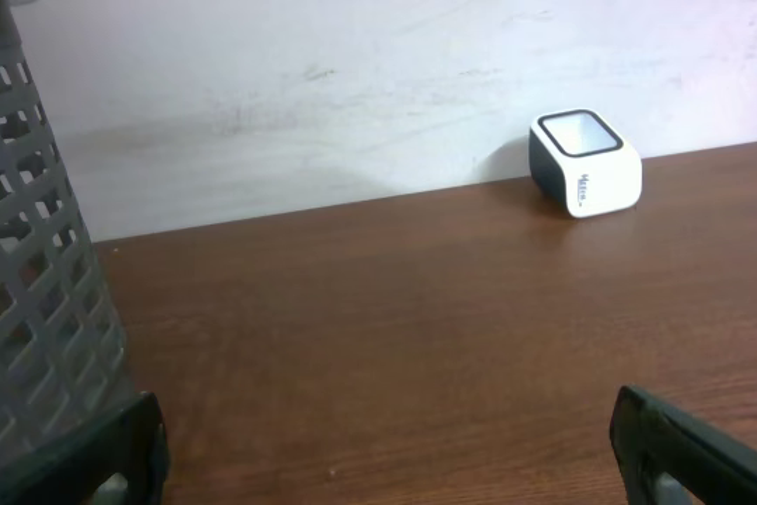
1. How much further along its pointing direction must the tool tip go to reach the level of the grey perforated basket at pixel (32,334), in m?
0.132 meters.
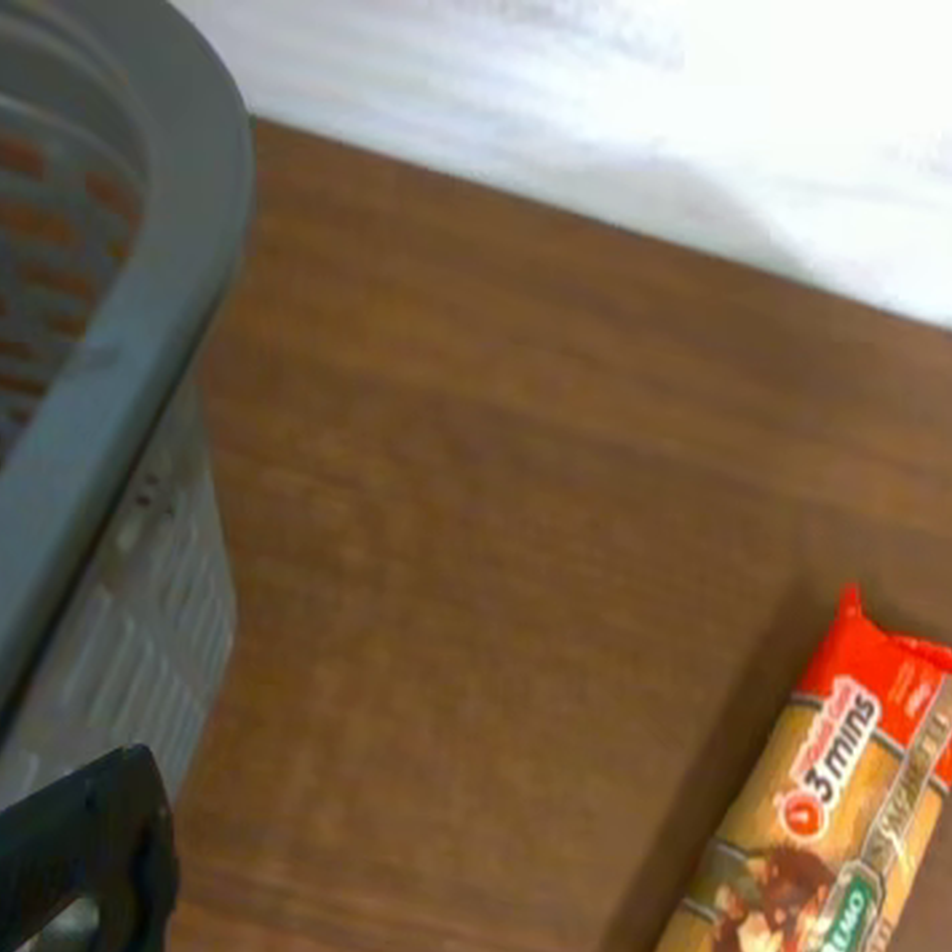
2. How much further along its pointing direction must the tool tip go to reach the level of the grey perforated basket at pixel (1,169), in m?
0.170 meters.
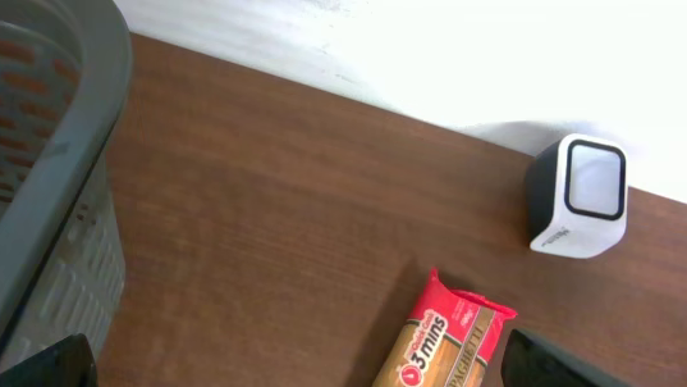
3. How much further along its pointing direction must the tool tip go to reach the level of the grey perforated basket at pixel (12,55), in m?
0.168 meters.
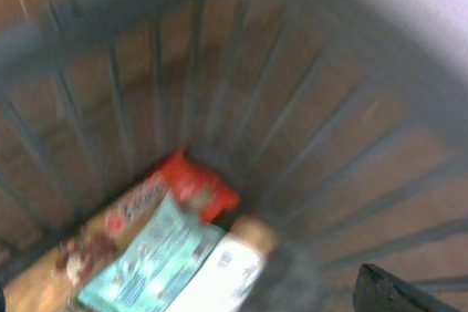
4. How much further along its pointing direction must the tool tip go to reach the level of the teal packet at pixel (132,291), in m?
0.180 meters.
